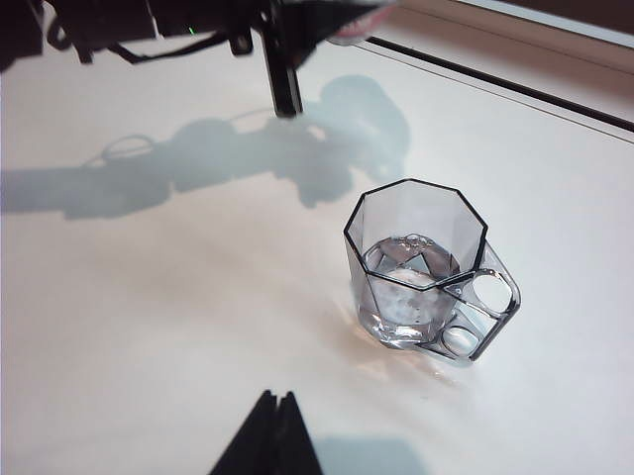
Input: Looking at this photo, what's the depth of the mug @ (416, 261)? No need to be exact. Tell me briefly.
Output: The mug @ (416, 261) sits about 34 cm away.
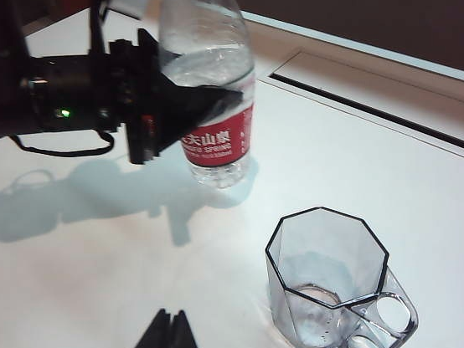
Input: Looking at this photo, what's the depth of the mug? No need to be exact. Tell me briefly.
Output: The mug sits about 35 cm away.
